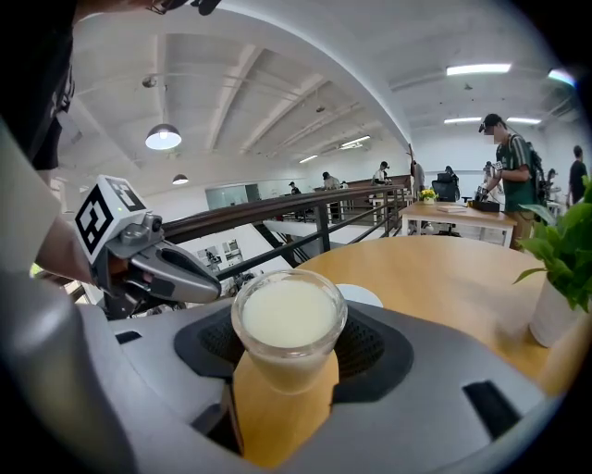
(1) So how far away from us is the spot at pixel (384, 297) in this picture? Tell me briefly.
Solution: Roughly 0.26 m.
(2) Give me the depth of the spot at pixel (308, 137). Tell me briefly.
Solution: Depth: 5.01 m.
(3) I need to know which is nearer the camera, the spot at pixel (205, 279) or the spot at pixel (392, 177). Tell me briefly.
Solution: Closer: the spot at pixel (205, 279)
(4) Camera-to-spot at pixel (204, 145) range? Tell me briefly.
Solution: About 4.40 m.
